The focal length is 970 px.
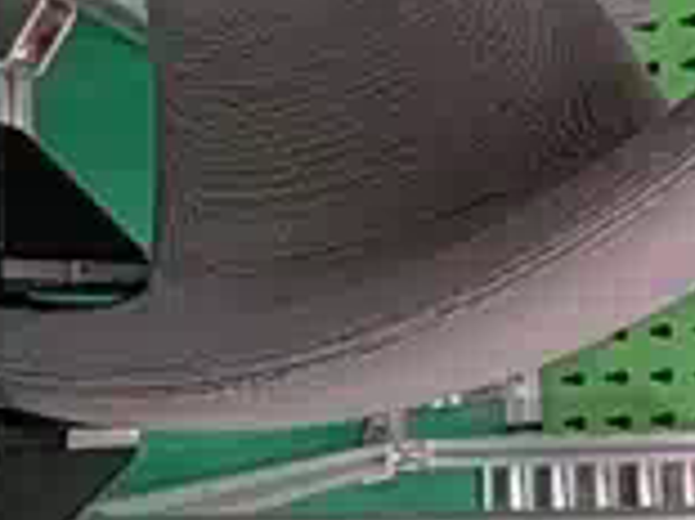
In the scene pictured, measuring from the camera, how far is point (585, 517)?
0.259 metres

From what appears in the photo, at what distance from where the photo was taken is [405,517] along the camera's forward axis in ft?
0.887

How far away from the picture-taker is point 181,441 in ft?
1.481

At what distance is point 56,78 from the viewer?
0.402 metres

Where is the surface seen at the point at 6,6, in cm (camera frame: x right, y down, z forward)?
(-10.5, -7.9, 34.1)

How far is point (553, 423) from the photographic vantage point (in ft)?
3.521

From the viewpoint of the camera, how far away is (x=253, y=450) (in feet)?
1.683

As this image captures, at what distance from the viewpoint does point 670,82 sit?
107.1 centimetres

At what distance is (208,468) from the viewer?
18.34 inches

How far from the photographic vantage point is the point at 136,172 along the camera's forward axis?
454 mm

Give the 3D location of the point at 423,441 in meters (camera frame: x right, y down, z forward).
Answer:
(0.054, 0.126, 0.664)
